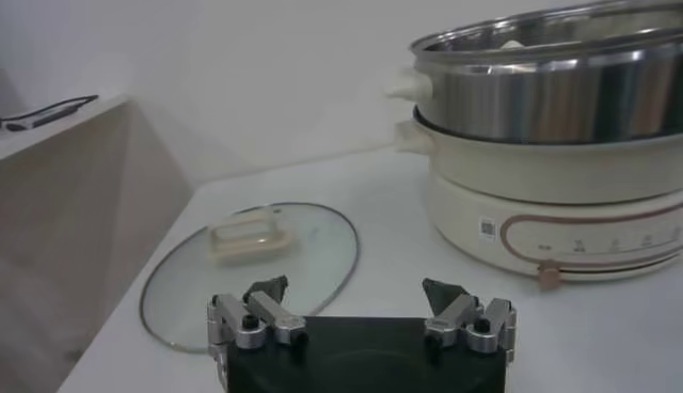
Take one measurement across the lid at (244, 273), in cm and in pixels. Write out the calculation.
Real size ~ 28.1 cm
Opposite edges: (140, 310), (357, 235)
Size in pixels = sqrt((357 - 140)**2 + (310 - 235)**2) = 230 px
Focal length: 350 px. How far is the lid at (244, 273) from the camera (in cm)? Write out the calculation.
Distance = focal length * real size / size in pixels = 350 * 28.1 / 230 = 42.8 cm
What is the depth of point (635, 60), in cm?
22.3
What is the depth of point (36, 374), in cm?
105.5
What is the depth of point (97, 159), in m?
0.73
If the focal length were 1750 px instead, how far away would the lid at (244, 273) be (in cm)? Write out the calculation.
Distance = focal length * real size / size in pixels = 1750 * 28.1 / 230 = 213.8 cm
